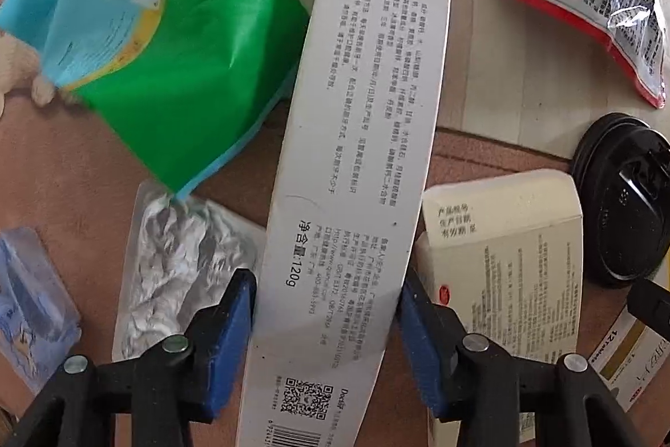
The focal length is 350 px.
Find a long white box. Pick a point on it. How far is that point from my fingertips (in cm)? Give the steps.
Where the fingertips would meet: pixel (321, 275), depth ≈ 13.1 cm
Long white box: pixel (355, 151), depth ≈ 9.7 cm
Forward = object depth - fingertip depth = 9.7 - 13.1 = -3.4 cm
Right of the fingertips ≈ 1.0 cm
Down from the fingertips ≈ -4.4 cm
Distance = √(forward² + right² + down²) = √((-3.4)² + 1.0² + (-4.4)²) = 5.6 cm
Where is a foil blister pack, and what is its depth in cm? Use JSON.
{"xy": [178, 266], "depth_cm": 15.8}
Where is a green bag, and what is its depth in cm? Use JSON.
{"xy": [173, 37], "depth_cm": 11.6}
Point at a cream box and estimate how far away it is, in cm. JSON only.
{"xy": [504, 254], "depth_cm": 13.4}
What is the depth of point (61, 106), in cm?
16.4
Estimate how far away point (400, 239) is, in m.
0.097
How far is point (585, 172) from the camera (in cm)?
13.3
